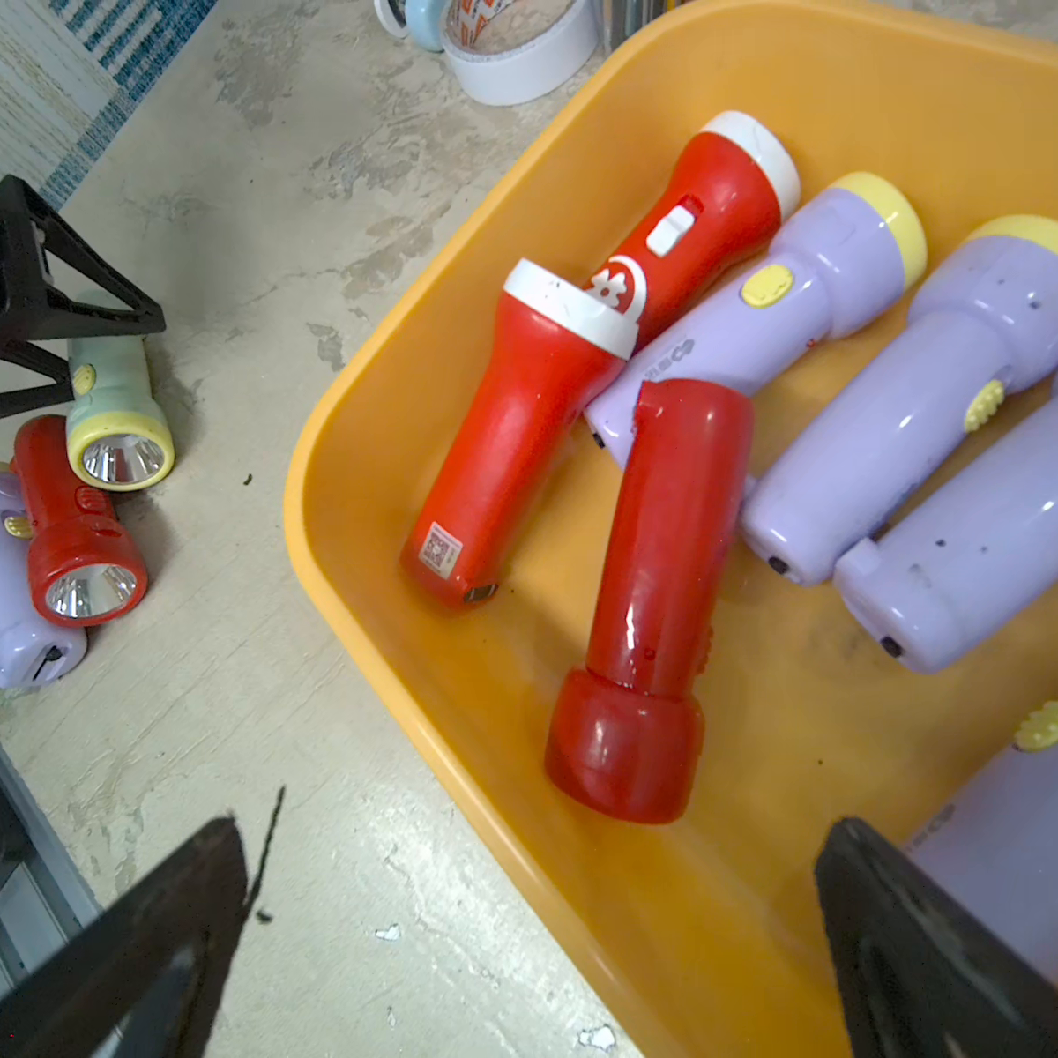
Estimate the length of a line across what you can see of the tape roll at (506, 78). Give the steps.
Actual span: about 8.1 cm
Opposite edges: (444, 52), (592, 52)
Apparent span = 592 - 444 = 148 px
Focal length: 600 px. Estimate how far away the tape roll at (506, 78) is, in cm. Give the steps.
Depth = focal length * actual span / apparent span = 600 * 8.1 / 148 = 32.8 cm
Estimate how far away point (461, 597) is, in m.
0.22
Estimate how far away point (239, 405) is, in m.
0.33
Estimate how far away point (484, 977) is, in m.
0.21
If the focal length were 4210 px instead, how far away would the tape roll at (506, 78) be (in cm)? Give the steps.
Depth = focal length * actual span / apparent span = 4210 * 8.1 / 148 = 230.4 cm
